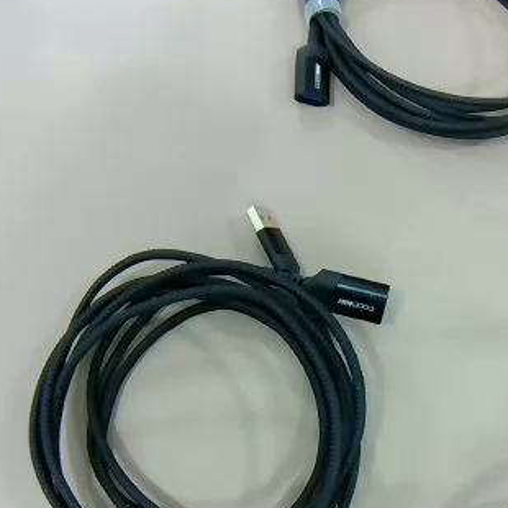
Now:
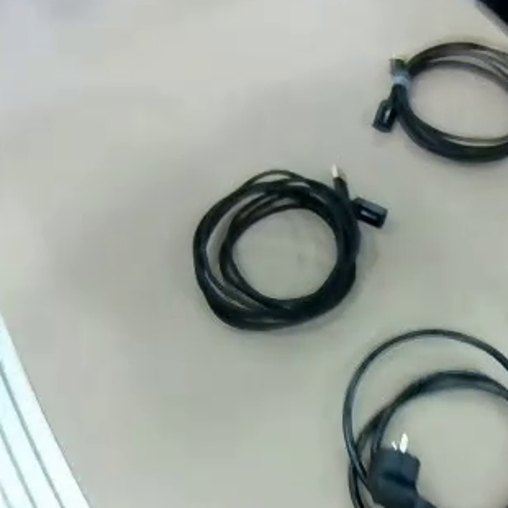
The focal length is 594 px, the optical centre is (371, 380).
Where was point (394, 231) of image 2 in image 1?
[400, 305]
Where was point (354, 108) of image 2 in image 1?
[255, 71]
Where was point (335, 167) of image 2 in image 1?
[254, 210]
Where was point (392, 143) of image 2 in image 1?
[339, 121]
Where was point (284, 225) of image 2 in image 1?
[190, 353]
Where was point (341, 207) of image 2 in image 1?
[297, 300]
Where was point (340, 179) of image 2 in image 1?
[269, 230]
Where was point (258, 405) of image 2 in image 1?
out of view
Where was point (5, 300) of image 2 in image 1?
out of view
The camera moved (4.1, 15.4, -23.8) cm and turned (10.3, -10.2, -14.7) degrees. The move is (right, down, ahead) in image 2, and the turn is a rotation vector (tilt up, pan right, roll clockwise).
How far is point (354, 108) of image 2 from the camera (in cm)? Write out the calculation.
Same point in image 1: (255, 71)
Lens distortion: too large to triangulate
Depth ~ 53.5 cm
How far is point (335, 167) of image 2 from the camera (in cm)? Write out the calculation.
Same point in image 1: (254, 210)
Lens distortion: too large to triangulate
Depth ~ 50.3 cm
